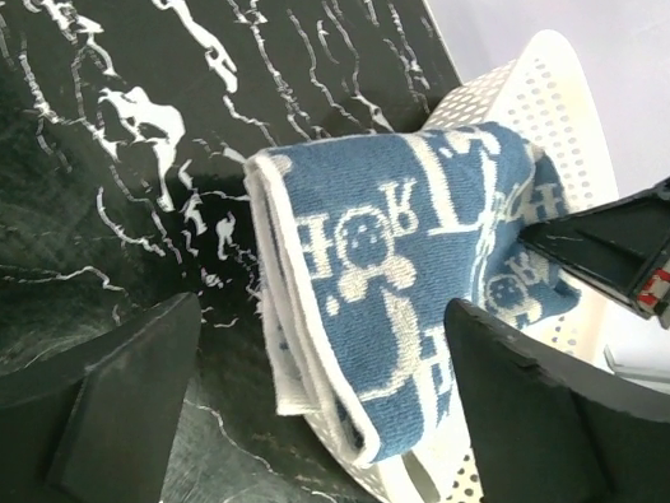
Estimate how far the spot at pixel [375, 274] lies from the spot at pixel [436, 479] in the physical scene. 5.3 in
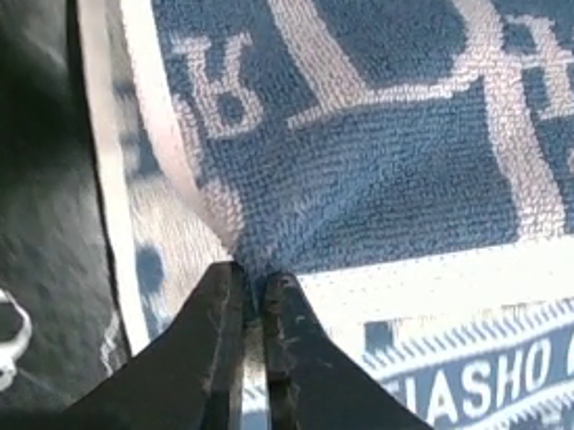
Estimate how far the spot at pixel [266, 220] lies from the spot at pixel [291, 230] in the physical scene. 0.2 in
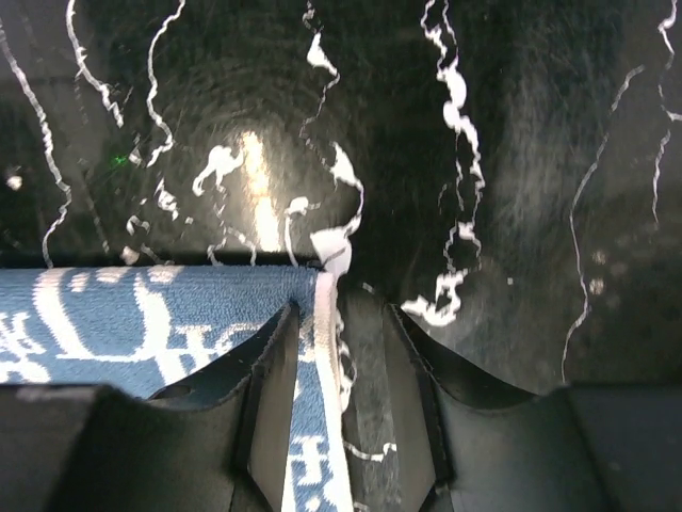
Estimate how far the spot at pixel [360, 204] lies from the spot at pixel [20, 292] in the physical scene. 5.2 in
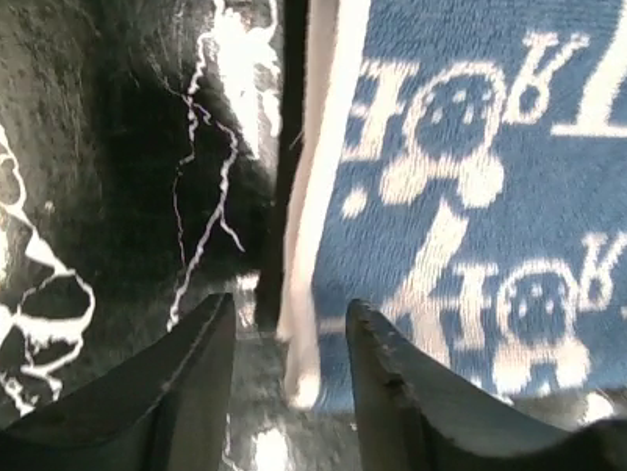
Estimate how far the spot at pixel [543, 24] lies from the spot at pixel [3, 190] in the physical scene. 5.2 in
